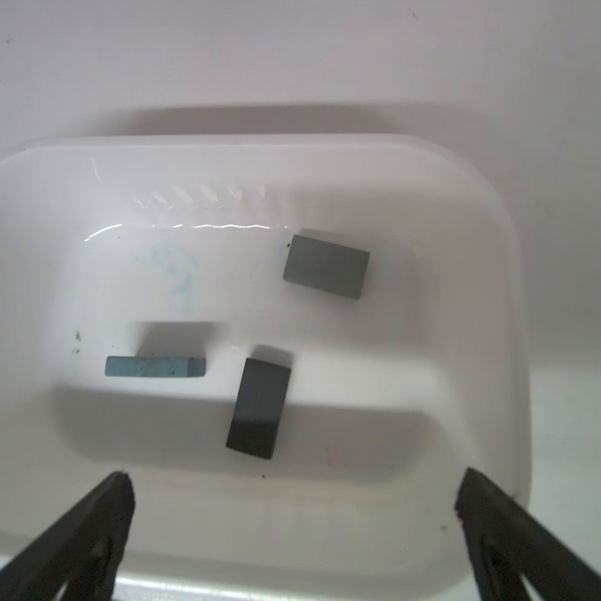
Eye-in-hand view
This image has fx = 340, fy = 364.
Quick check: if the gripper pushes 3 cm straight ahead, do the fingertips stop short of the blue eraser seen at 153,366?
[a] Yes [b] No

a

If the blue eraser seen at 153,366 had to go to where the black eraser seen at 258,407 is, what would the move be in the camera's left/right, up/down and forward/back directions?
[a] right by 5.3 cm, down by 2.1 cm and forward by 0.5 cm [b] left by 5.3 cm, up by 2.1 cm and forward by 0.5 cm [c] left by 5.3 cm, down by 2.1 cm and forward by 0.5 cm [d] right by 5.3 cm, up by 2.1 cm and forward by 0.5 cm

a

Direction check: does moving the grey eraser seen at 326,266 to the blue eraser seen at 153,366 mean going left or right in the image?
[a] right [b] left

b

In the image, should the grey eraser seen at 326,266 move up or down to reach the black eraser seen at 258,407?
[a] down [b] up

a

